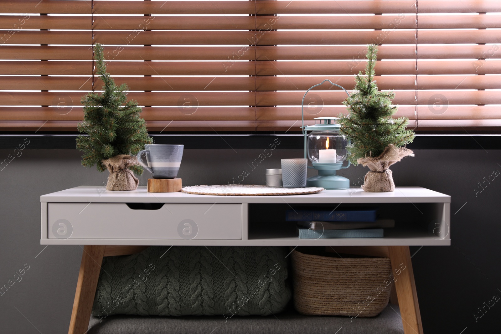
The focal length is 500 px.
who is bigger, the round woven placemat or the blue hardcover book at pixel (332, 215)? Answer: The round woven placemat wins.
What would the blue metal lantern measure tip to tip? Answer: Estimated 1 foot.
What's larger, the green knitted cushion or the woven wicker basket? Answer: The green knitted cushion is larger.
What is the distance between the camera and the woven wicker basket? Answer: The woven wicker basket sits about 4 feet away.
